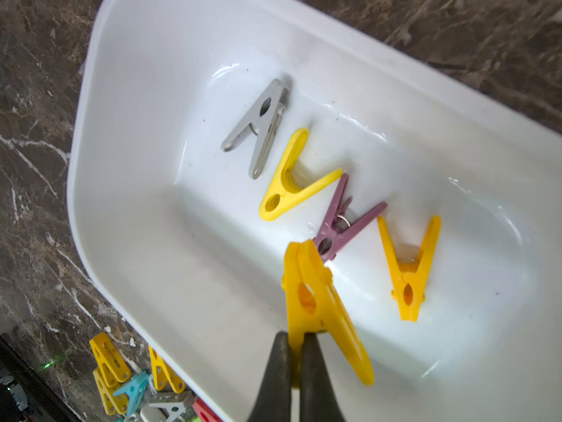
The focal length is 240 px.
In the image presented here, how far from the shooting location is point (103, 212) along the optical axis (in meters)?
0.156

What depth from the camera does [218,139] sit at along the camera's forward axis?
0.170 meters

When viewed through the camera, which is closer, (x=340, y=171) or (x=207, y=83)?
(x=340, y=171)

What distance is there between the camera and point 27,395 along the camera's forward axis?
368mm

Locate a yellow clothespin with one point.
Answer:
(310, 292)

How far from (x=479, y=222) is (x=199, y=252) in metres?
0.183

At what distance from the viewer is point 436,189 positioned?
0.118 metres

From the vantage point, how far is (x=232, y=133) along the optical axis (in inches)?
6.10

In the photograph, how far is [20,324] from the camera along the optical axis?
365 millimetres

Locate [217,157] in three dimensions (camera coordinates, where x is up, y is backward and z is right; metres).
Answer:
(0.036, -0.173, -0.045)

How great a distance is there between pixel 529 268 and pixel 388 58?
118 millimetres

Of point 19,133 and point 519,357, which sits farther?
point 19,133

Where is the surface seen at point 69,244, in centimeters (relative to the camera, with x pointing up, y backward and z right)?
(-3.4, -27.7, -23.3)

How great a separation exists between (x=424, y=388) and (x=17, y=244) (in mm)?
468

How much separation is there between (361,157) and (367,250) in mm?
52

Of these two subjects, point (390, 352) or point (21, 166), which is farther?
point (21, 166)

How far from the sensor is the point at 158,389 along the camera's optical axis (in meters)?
0.240

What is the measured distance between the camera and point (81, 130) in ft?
0.424
